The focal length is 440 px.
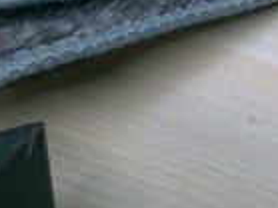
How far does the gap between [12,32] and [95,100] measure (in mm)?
26

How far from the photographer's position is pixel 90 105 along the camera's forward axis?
0.119 metres

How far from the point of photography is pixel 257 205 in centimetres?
10.1

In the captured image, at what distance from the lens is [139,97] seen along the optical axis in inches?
4.66

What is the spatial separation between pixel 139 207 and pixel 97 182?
0.012 metres

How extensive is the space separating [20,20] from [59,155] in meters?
0.035

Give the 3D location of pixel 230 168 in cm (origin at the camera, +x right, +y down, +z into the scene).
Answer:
(2.3, 1.6, 10.6)

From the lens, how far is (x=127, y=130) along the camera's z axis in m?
0.114

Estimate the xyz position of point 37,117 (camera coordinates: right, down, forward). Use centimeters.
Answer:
(-2.6, 0.4, 12.1)

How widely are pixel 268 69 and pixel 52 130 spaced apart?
60mm

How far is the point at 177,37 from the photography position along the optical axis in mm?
127

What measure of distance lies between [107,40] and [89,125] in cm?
2.3

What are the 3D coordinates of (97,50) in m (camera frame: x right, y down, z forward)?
(-0.010, -0.013, 0.110)

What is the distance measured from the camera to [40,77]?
0.126 meters

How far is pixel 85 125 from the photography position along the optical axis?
117 mm

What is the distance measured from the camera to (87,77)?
0.124 meters

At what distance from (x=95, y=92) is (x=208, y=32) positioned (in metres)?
0.037

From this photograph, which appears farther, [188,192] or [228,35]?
[228,35]

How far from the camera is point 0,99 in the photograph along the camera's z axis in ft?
0.410
